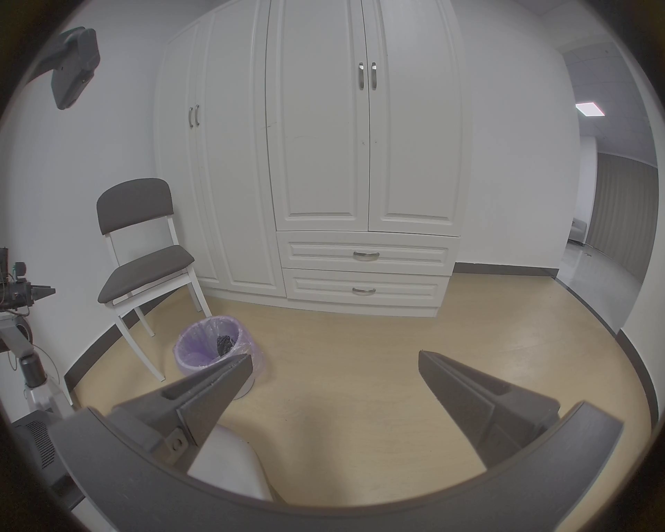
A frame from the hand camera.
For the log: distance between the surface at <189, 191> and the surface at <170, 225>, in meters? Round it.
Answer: Close to 0.21 m.
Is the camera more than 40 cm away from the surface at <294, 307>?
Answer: yep
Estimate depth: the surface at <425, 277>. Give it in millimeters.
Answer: Looks like 756 mm.
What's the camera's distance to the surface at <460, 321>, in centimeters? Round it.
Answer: It's 81 cm away.
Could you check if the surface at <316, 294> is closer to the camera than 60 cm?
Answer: nope
